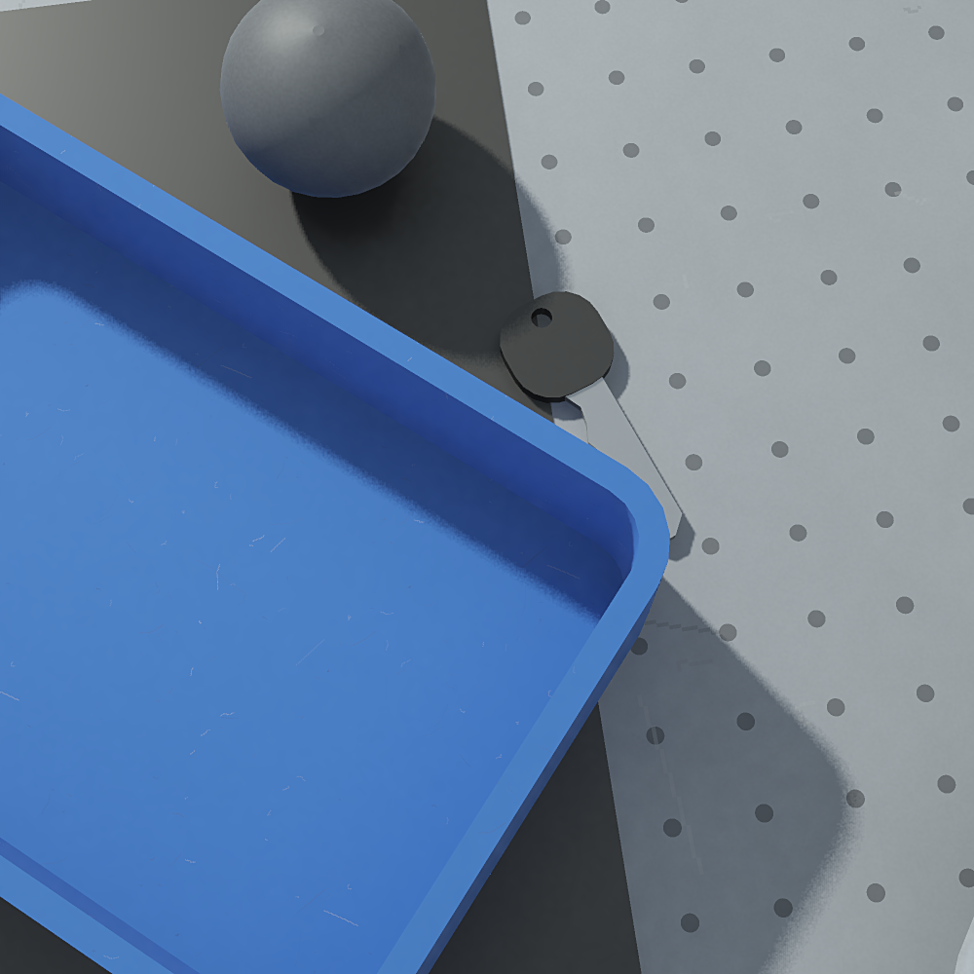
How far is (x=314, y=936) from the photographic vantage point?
29.5cm

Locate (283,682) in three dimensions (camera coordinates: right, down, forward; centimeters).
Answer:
(-3.6, 3.4, 30.8)

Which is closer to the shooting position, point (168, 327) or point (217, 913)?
point (217, 913)

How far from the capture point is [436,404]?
0.976ft

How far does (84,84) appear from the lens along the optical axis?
346 millimetres

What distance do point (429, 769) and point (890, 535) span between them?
94 mm

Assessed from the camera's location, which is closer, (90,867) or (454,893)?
(454,893)

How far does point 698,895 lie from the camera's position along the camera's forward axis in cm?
30.0

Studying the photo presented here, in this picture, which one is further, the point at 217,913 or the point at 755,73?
the point at 755,73

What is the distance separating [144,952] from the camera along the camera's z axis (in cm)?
26.5

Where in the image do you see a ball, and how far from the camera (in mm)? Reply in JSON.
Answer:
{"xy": [328, 93], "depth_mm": 304}

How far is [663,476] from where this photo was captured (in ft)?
1.057

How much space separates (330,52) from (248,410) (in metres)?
0.067

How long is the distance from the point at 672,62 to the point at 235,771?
16.3 centimetres

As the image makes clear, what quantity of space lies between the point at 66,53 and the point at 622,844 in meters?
0.189

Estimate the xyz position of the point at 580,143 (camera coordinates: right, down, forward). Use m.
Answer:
(0.018, -0.067, 0.342)

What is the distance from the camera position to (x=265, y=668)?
1.011 ft

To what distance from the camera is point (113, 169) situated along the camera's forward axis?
0.987ft
